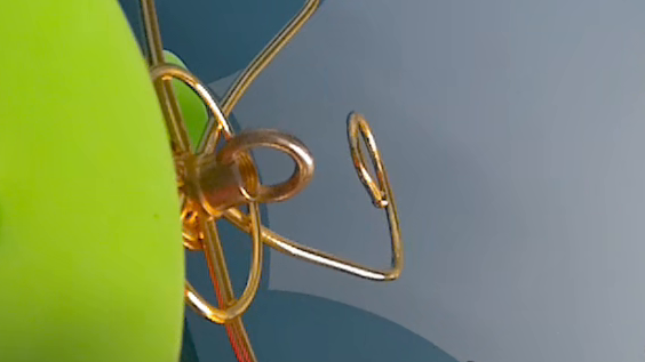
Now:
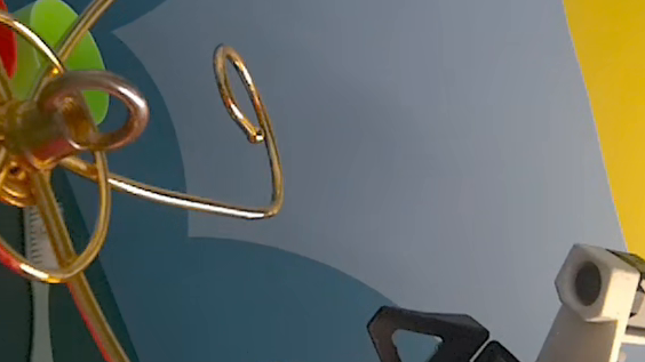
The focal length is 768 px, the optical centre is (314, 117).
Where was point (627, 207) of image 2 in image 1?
out of view
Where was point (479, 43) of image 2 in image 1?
[572, 115]
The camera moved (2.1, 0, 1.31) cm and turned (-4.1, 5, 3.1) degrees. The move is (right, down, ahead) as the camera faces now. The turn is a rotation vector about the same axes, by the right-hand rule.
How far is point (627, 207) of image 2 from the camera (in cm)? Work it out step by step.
Same point in image 1: out of view, so can't triangulate
Estimated depth: about 73.1 cm
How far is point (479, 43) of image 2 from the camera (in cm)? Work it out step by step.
Same point in image 1: (572, 115)
Lens distortion: small
Corrected for the turn = (572, 115) rotated by (4.1, -5, -3.1) degrees = (498, 49)
Disparity in x = 498 - 479 = 19 px
Pixels from centre = 498 - 314 = 184 px
Depth = (focal length * move right - pixels from centre * move ahead) / disparity = (768 * 2.1 - 184 * 1.31) / 19 = (1612.8 - 241.04) / 19 = 1371.76 / 19 = 72.2 cm
